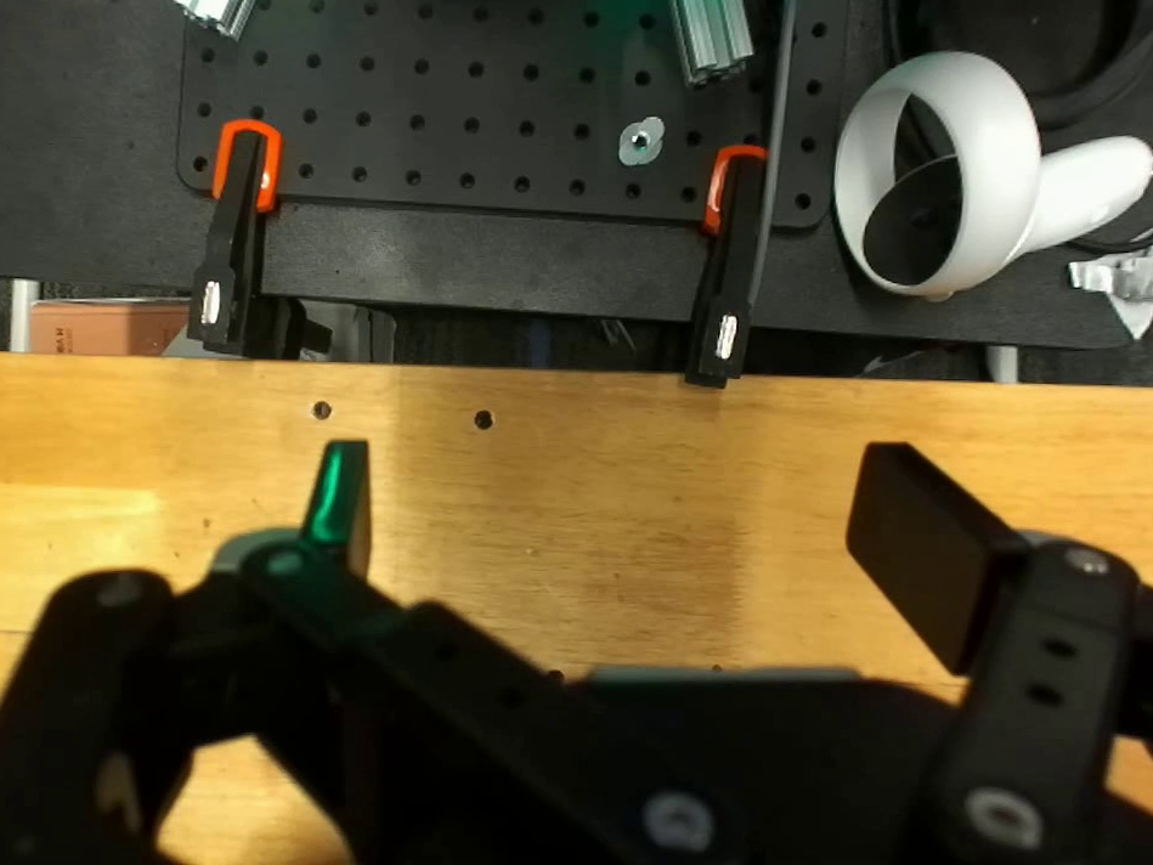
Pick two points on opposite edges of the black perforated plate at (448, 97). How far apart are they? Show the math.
Physical size ≈ 28.1 cm
Edge pixels: (184, 78), (763, 112)
Size in pixels = √((763 − 184)² + (112 − 78)²) = 580 px
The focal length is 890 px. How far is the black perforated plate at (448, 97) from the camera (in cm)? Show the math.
Distance = focal length × physical size / size in pixels = 890 × 28.1 / 580 = 43.1 cm
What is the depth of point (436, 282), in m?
0.44
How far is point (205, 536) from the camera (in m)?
0.46
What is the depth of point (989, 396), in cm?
42.4
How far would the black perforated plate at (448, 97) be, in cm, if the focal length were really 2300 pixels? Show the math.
Distance = focal length × physical size / size in pixels = 2300 × 28.1 / 580 = 111.4 cm
